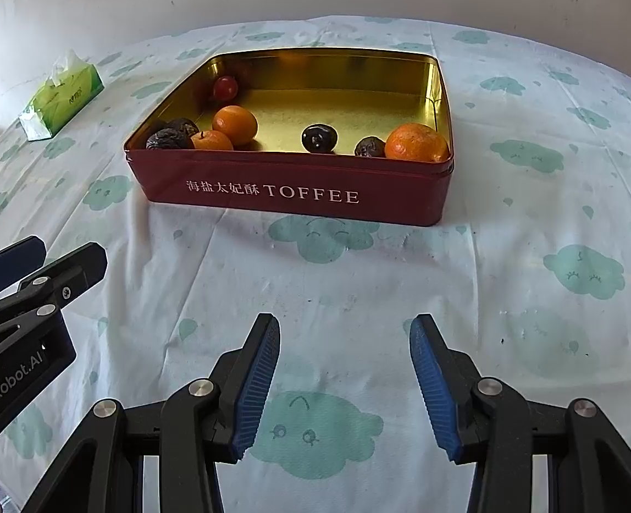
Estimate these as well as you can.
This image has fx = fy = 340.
The camera is separated from point 421,446 by 13.7 centimeters.
Between point 319,204 and point 443,18, the nearer to the camera turns out to be point 319,204.
The camera is separated from point 113,225 by 24.3 centimeters.
The estimated depth of point 392,398 from the camera is 15.3 centimeters.
From where the picture was taken, point 227,402 is about 7.4 centimeters away.
